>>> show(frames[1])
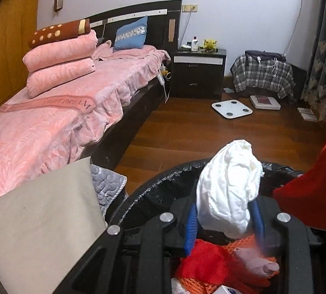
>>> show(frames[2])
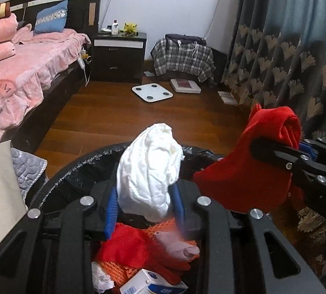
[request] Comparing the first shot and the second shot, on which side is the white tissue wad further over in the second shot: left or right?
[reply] left
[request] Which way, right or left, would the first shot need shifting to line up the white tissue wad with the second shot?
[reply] left
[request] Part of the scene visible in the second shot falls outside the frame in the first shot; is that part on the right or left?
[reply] right
